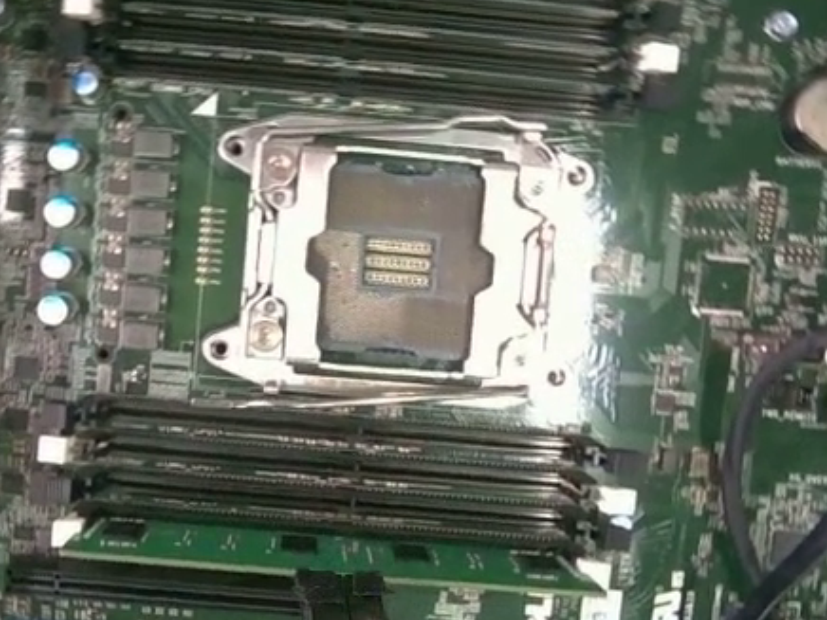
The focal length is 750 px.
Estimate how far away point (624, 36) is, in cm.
19.6
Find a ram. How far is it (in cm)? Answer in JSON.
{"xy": [327, 554], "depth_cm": 19.5}
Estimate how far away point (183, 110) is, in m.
0.204
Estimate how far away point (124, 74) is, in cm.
20.3
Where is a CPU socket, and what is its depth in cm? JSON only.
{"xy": [393, 266], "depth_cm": 20.4}
